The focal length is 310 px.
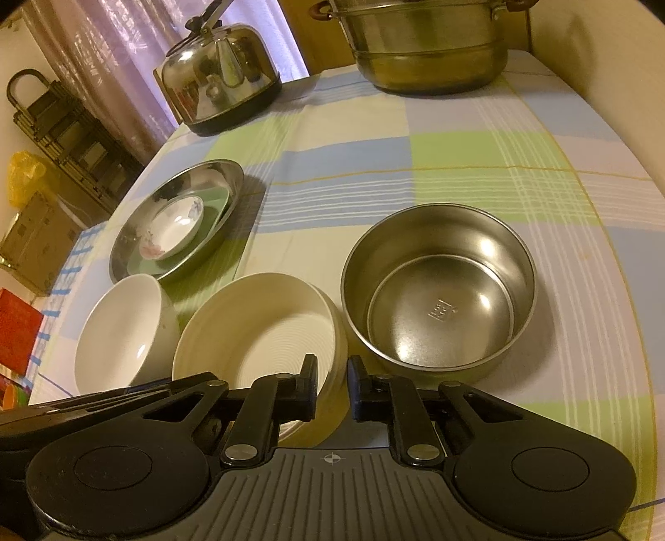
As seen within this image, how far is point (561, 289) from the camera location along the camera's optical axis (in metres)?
0.18

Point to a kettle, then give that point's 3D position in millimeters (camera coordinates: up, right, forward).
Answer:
[220, 83], at (371, -201, 449)

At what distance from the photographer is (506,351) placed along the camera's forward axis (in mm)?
139

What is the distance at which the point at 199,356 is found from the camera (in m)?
0.18

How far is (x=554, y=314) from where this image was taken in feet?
0.56

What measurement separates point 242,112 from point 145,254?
343 millimetres

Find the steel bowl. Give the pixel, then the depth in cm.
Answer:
[441, 287], 21.2 cm

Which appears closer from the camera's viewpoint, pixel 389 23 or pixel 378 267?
pixel 378 267

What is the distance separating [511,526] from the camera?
3.3 centimetres

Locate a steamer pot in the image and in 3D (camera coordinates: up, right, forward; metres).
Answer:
[428, 46], at (0.316, 0.126, 0.301)

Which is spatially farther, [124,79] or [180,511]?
[124,79]

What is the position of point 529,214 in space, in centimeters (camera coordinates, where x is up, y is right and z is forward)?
(6.3, 16.8, 22.1)

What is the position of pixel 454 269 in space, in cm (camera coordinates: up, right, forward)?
(1.4, 8.9, 21.3)

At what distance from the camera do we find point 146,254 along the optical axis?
0.34 metres

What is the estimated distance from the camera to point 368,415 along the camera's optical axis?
0.09 meters

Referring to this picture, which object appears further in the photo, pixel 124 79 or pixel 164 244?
pixel 124 79

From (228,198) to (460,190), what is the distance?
0.839 ft

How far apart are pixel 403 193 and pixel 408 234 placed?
0.09 meters

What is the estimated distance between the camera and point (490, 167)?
10.39 inches

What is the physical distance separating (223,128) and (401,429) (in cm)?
61.7
